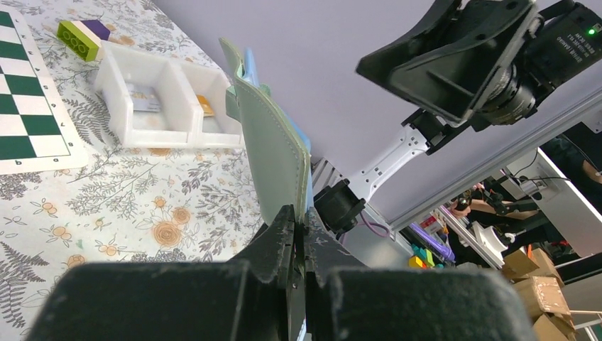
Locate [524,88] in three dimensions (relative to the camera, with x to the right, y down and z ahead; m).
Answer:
(0.220, -0.084, 0.299)

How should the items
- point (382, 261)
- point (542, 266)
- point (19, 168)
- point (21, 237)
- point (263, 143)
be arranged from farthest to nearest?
point (542, 266), point (382, 261), point (19, 168), point (21, 237), point (263, 143)

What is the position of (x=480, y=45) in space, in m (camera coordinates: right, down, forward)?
(0.138, -0.099, 0.234)

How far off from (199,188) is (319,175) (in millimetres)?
370

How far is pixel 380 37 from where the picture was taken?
0.719 metres

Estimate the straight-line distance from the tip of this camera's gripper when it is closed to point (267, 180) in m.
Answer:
0.024

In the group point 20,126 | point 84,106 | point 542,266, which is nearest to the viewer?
point 20,126

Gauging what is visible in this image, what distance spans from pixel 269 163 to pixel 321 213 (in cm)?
40.7

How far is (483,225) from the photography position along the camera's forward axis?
1.383 m

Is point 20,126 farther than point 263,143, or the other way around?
point 20,126

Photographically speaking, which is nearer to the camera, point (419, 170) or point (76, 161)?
point (76, 161)

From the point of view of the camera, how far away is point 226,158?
63.2 cm

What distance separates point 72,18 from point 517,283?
11.835ft

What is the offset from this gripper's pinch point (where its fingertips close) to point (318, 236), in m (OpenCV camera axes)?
(0.007, 0.002, -0.048)

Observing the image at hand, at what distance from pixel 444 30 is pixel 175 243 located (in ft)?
1.409

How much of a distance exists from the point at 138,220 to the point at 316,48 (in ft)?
1.905

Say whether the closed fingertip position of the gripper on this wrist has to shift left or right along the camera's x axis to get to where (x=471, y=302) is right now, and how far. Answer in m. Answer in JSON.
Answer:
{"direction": "right", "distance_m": 0.020}

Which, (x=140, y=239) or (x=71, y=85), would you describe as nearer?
(x=140, y=239)

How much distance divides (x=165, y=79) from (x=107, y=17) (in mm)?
239

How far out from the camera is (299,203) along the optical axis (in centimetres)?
12.7

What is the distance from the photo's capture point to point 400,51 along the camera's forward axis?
0.265 meters

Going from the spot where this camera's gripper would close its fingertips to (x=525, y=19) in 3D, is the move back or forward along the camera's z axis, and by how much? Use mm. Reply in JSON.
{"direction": "forward", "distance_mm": 77}

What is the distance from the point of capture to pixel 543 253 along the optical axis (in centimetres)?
359.9

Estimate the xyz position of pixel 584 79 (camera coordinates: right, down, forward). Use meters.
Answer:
(0.592, -0.198, 0.634)

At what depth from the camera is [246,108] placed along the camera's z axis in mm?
153

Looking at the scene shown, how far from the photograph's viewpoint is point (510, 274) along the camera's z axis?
3348mm

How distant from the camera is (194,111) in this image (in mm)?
528
